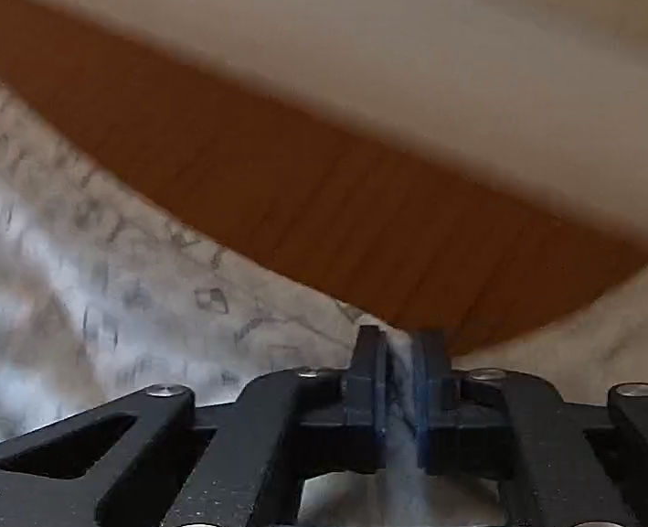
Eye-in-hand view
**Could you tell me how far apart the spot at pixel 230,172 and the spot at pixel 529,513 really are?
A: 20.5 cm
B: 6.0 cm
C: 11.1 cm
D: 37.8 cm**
A: 20.5 cm

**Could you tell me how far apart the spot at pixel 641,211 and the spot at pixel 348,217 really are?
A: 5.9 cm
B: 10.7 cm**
B: 10.7 cm

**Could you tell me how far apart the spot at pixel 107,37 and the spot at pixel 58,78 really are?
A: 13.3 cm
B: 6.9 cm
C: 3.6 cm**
C: 3.6 cm

